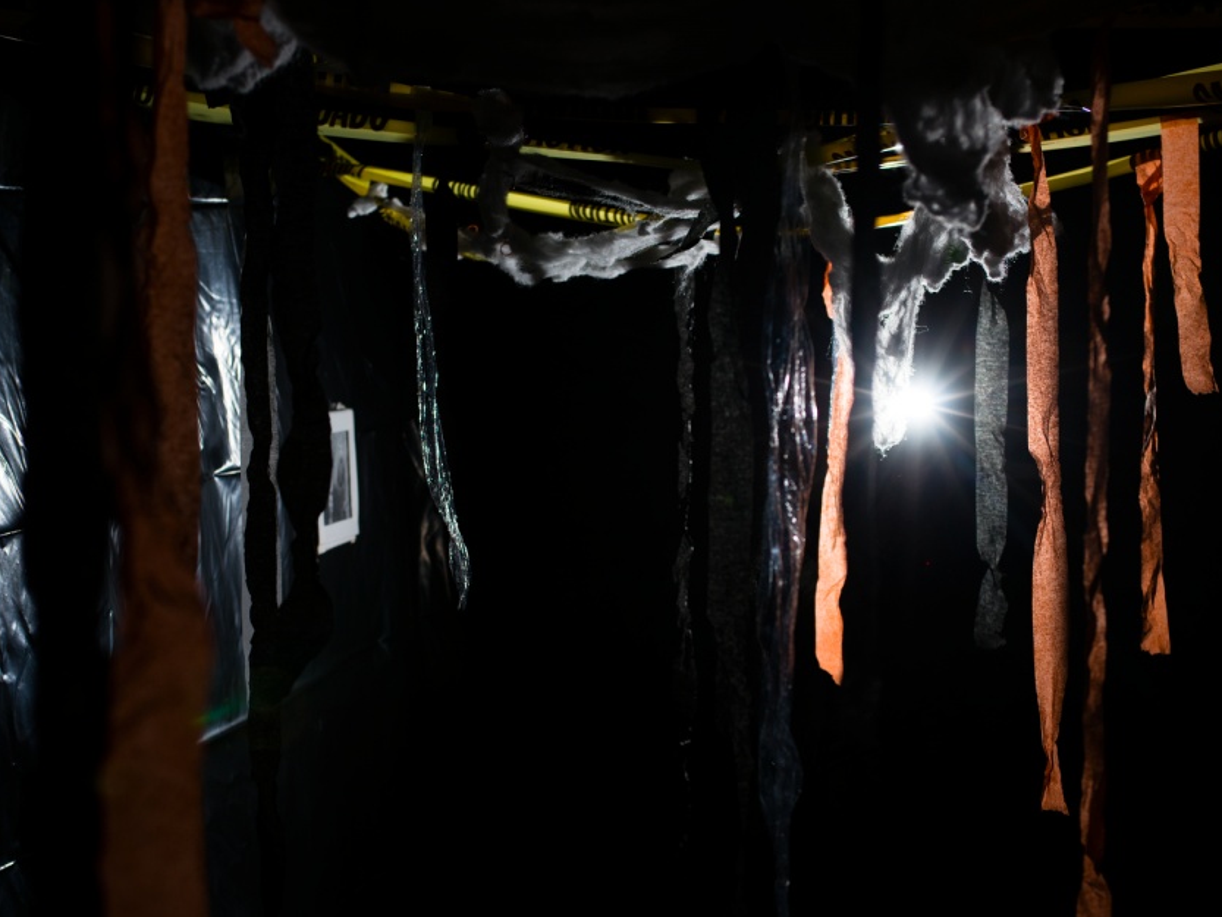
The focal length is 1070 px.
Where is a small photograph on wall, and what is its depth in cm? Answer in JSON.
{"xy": [341, 484], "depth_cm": 248.8}
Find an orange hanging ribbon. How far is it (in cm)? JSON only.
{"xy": [1046, 464], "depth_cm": 148.0}
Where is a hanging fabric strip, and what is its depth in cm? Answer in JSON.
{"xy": [784, 534], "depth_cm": 129.9}
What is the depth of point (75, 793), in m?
0.873
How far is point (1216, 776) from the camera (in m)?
2.364
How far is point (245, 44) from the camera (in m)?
1.054
